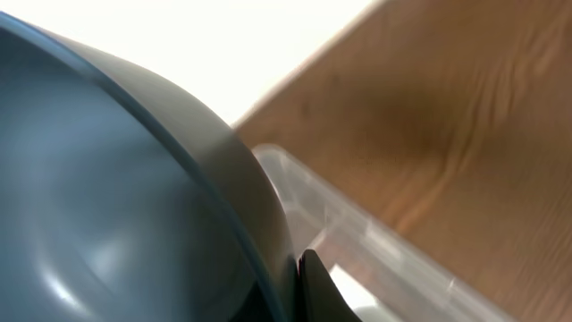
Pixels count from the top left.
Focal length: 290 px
Is the distance from the camera to the surface at (359,173) greater than the distance to the surface at (363,252)? -> Yes
camera to the surface at (62,171) distance pls
I need it in metres. -> 0.125 meters
How far is it from the surface at (369,275) over to the surface at (541,247)? I need it in metres. -> 0.206 meters
Depth estimate for the surface at (541,247), please. I need it in metres. -> 0.344 meters
